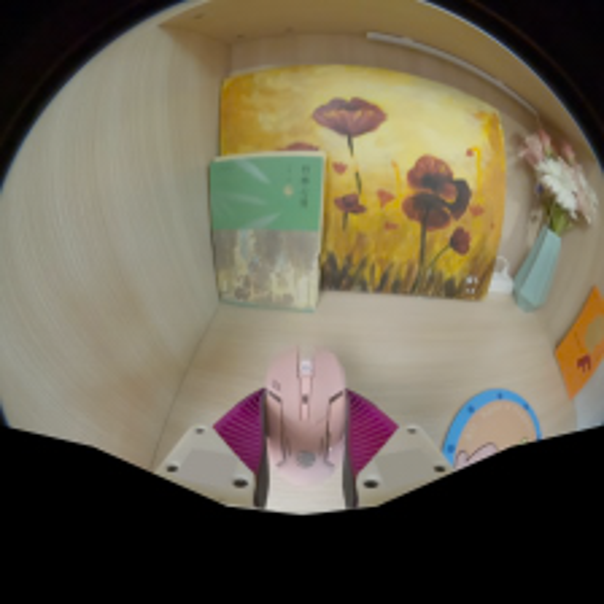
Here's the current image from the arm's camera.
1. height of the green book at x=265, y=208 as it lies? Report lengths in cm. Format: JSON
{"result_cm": 23}
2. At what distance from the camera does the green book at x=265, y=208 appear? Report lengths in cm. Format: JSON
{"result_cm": 31}
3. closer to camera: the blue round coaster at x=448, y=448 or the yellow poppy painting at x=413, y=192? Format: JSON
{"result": "blue round coaster"}
